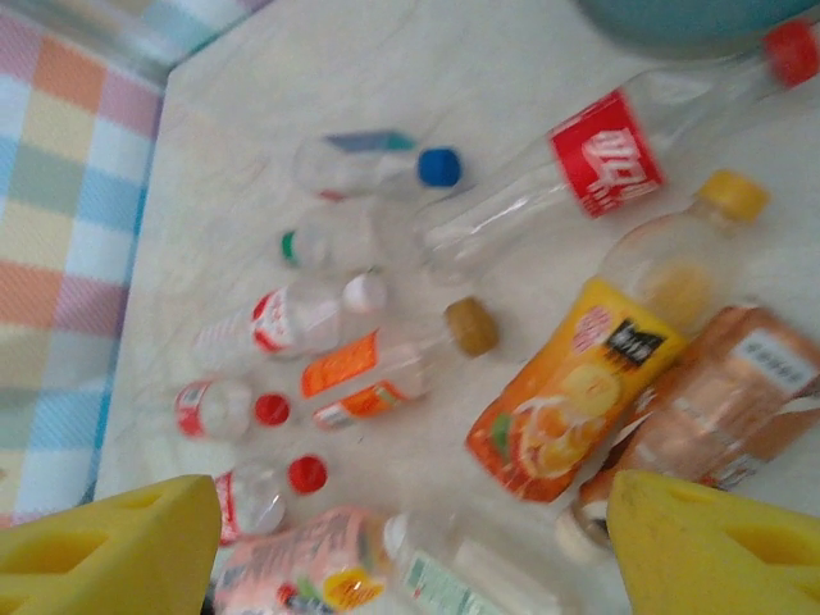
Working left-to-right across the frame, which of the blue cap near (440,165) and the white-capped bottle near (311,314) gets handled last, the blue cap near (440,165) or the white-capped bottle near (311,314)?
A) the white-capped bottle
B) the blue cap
B)
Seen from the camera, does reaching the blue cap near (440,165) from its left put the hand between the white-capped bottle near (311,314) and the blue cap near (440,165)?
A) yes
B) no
A)
